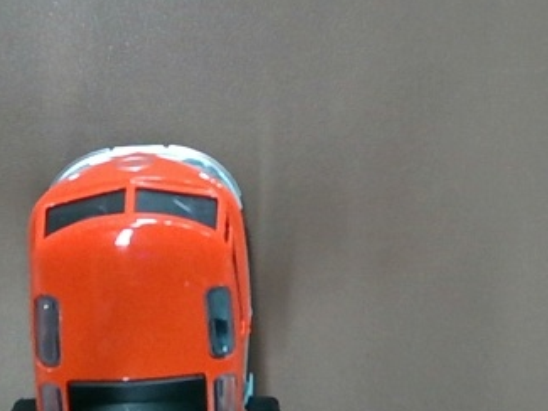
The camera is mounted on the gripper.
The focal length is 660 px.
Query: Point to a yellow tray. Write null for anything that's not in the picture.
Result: null
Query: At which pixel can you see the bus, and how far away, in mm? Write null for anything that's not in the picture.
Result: [139, 280], 130 millimeters
